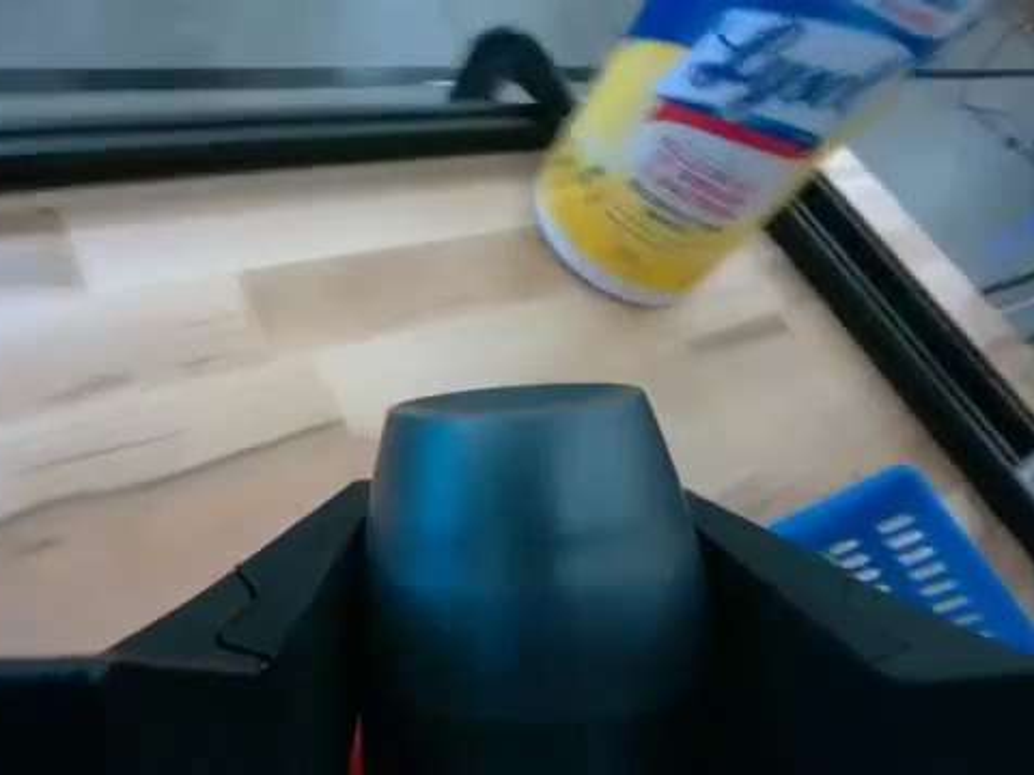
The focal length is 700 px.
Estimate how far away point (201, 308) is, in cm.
30.5
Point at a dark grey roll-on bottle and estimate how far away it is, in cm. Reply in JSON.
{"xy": [533, 578], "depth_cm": 7.2}
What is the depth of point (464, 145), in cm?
40.9
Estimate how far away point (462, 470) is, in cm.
7.8
